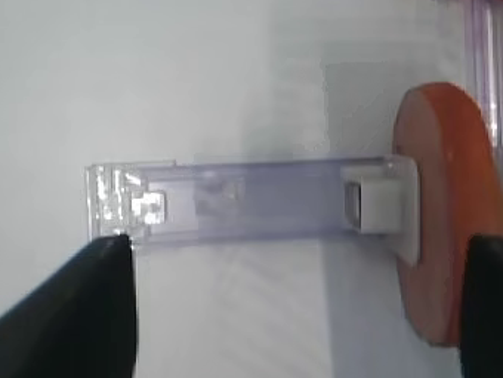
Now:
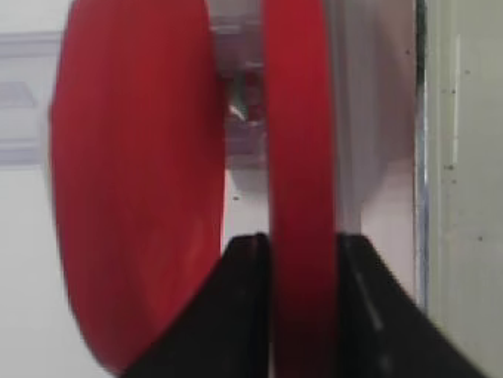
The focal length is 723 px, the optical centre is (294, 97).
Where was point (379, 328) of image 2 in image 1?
on the gripper
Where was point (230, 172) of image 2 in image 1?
out of view
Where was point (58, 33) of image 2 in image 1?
out of view
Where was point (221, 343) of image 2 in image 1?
on the gripper
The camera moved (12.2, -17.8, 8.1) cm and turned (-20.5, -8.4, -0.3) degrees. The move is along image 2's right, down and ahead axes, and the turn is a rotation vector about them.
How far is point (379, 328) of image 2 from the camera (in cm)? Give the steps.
Match in image 1: it moves with the camera, so can't triangulate
Depth by eye ~ 8.6 cm
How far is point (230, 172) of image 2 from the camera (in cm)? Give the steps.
Match in image 1: out of view, so can't triangulate
Depth by eye ~ 18.9 cm
